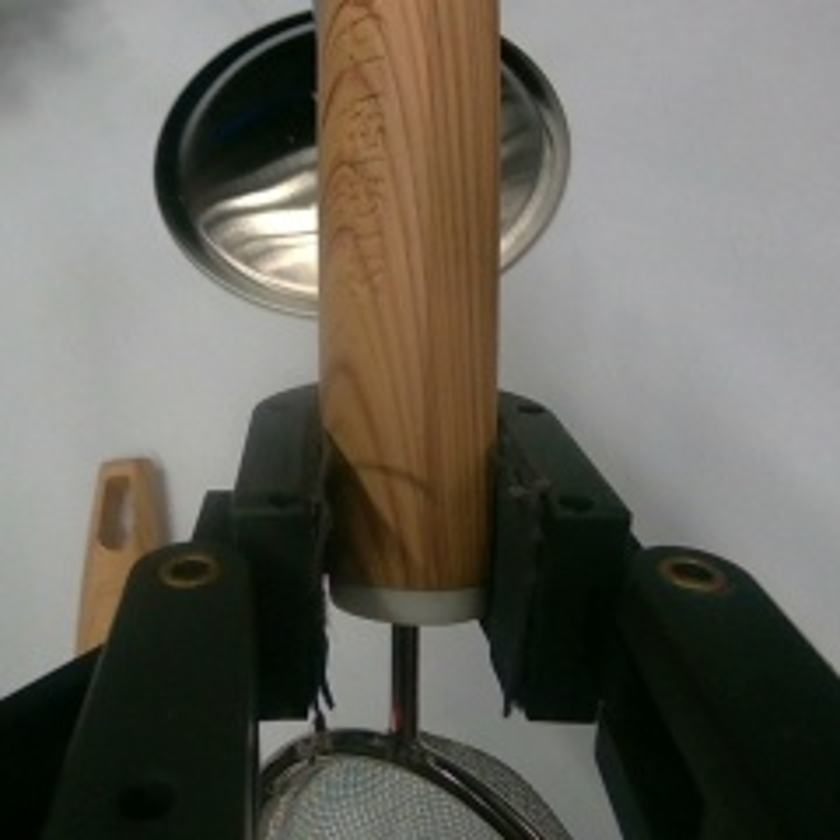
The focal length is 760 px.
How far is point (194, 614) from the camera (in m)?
0.07
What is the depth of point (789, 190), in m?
0.25
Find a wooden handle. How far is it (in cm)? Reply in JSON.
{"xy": [407, 50], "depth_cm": 8.6}
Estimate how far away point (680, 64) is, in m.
0.28
